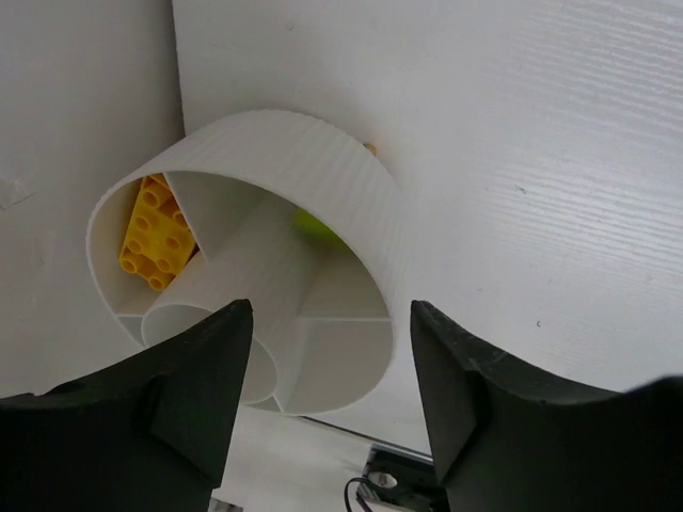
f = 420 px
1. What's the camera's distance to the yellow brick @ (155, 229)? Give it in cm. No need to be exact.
19
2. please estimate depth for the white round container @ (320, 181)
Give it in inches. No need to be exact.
7
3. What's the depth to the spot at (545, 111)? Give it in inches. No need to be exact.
8
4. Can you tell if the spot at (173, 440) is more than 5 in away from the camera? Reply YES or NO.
NO
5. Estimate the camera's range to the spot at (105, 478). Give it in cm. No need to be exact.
6
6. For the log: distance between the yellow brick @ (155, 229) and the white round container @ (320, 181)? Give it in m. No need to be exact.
0.08
